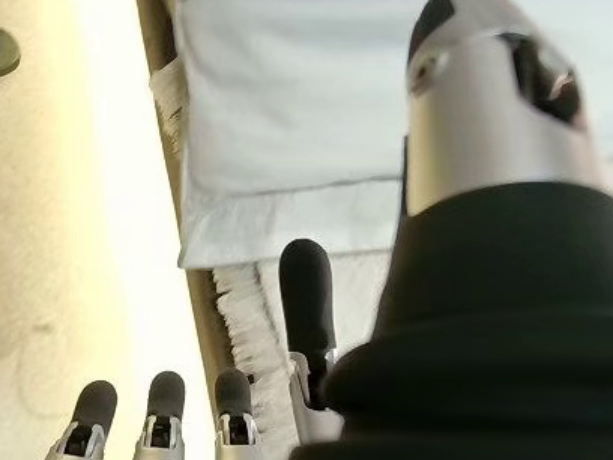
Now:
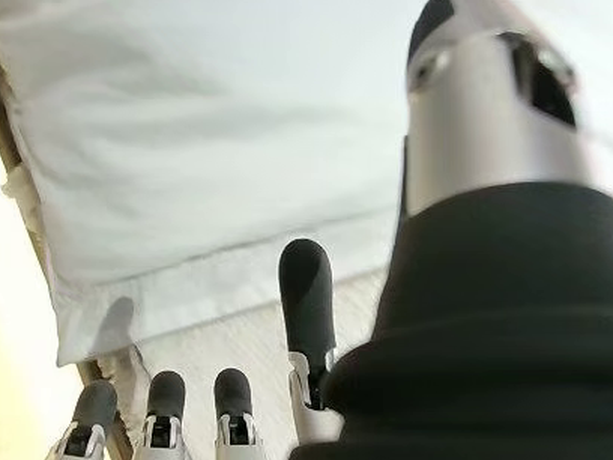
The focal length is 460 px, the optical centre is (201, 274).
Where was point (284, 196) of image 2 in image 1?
hidden
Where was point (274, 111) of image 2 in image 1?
hidden
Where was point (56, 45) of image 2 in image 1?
out of view
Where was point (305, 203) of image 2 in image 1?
hidden
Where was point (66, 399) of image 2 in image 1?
[165, 308]
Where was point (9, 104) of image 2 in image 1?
out of view
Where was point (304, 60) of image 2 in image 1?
out of view
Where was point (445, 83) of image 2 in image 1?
on the gripper
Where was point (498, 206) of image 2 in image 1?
on the gripper
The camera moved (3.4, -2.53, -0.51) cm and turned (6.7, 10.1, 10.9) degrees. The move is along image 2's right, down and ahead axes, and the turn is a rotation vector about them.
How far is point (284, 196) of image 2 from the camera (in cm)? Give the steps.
In image 1: hidden, so can't triangulate
Depth ≈ 30.5 cm
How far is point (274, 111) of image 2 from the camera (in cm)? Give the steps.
In image 1: hidden, so can't triangulate
Depth ≈ 30.5 cm
